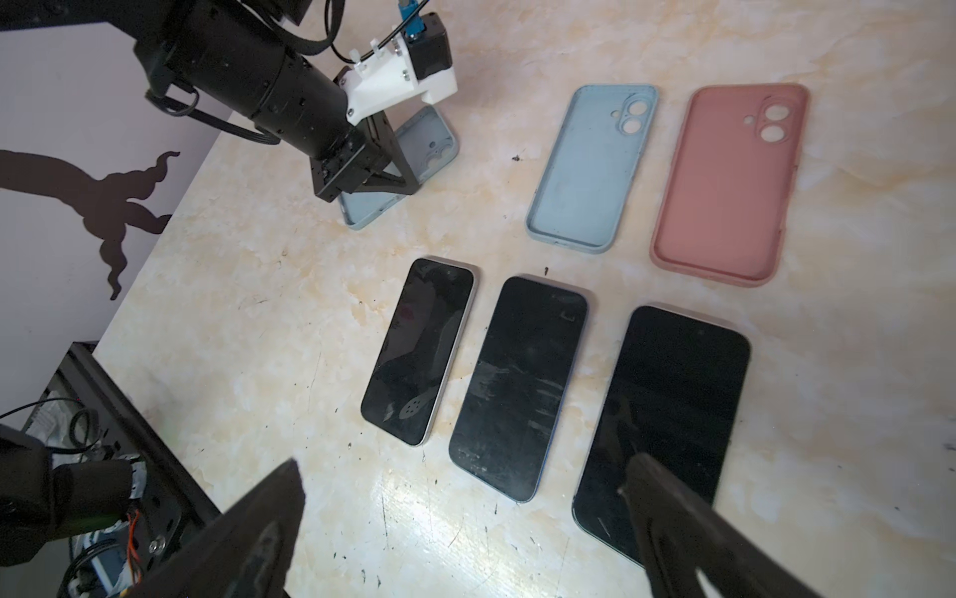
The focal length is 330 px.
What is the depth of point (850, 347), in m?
0.20
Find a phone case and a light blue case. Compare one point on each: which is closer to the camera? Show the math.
Phone case: pixel (718, 233), depth ≈ 24.0 cm
Light blue case: pixel (575, 210), depth ≈ 28.7 cm
Depths: 24.0 < 28.7
Closer to the camera: phone case
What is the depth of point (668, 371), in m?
0.22
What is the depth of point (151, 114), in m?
0.54
